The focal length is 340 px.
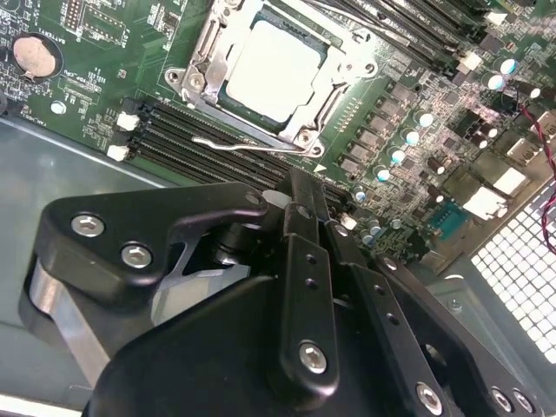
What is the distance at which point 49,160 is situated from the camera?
0.205 metres

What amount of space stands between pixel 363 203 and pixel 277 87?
10.3 centimetres

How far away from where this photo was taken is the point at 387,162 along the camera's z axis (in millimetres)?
227

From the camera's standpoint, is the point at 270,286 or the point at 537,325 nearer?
the point at 270,286

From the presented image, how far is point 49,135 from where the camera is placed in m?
0.203

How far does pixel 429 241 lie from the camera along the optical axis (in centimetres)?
25.1

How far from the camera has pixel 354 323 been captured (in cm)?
8.6

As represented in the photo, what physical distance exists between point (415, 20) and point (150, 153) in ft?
0.551

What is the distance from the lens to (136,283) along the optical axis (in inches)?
2.58

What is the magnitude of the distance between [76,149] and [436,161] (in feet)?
0.738

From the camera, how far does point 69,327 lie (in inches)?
2.67

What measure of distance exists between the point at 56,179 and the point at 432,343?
0.731 feet

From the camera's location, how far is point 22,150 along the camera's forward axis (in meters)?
0.201

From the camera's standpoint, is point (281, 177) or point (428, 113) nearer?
point (428, 113)

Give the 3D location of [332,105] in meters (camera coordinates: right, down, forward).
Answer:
(0.032, -0.059, 0.200)

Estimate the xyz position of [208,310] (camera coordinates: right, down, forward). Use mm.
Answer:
(-14, 22, 71)

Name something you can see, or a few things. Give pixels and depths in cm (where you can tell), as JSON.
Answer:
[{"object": "cpu", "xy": [273, 70], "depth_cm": 18.6}, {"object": "thin wire lever", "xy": [231, 147]}]

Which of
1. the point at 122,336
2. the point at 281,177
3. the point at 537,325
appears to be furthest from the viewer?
the point at 281,177
